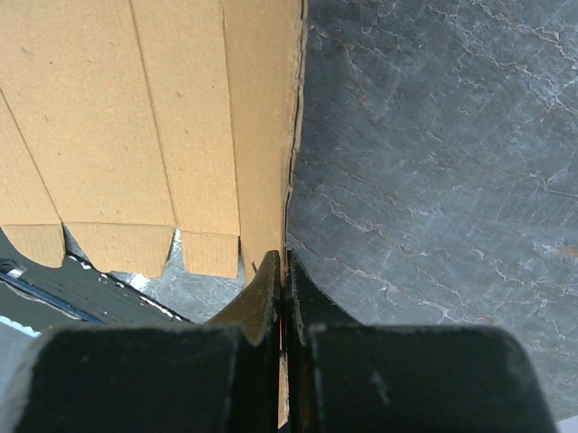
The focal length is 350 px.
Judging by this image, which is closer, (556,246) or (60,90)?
(60,90)

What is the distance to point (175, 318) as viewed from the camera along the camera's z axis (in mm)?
325

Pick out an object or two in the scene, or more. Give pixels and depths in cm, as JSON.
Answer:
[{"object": "sheet", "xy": [135, 117], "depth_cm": 22.4}]

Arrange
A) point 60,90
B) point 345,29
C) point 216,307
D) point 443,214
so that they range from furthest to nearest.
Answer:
point 216,307 → point 443,214 → point 60,90 → point 345,29

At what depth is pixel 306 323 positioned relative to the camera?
77 mm

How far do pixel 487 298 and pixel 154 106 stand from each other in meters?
0.297

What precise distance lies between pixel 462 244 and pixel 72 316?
34.3 centimetres

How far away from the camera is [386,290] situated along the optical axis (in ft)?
0.969

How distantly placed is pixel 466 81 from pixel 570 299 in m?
0.220

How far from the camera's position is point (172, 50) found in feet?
0.658

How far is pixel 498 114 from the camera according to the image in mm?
211

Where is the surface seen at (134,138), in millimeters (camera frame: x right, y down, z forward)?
(-101, -52, 231)

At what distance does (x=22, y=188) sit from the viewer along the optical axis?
0.838ft

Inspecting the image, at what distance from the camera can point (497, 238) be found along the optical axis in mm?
262

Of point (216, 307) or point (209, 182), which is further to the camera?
point (216, 307)

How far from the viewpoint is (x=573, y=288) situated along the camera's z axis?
28.6 centimetres

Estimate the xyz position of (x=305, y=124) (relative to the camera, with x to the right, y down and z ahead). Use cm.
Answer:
(1.1, -5.7, 22.0)

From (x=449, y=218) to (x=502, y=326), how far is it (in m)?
0.137
